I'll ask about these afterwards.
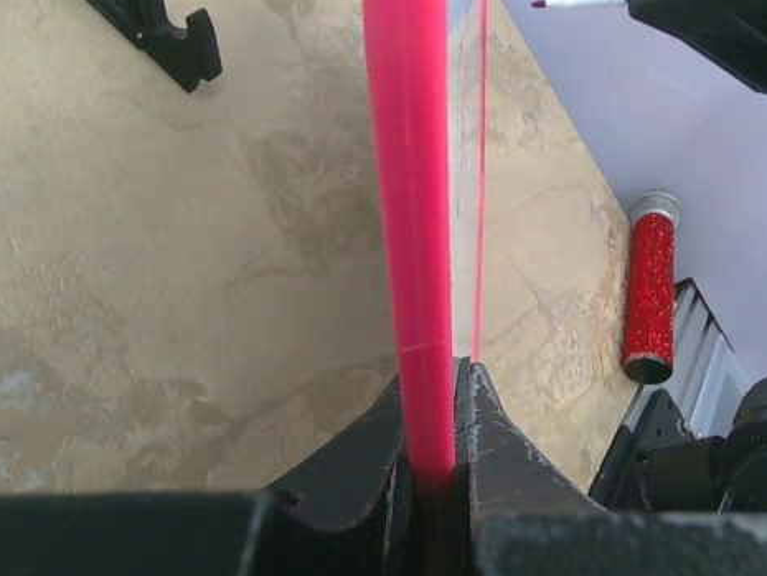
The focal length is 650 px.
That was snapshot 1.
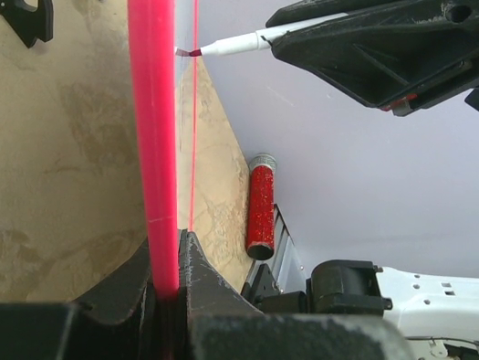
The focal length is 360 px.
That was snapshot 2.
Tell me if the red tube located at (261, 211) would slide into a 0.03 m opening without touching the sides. no
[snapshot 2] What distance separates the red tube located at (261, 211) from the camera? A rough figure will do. 0.56 m
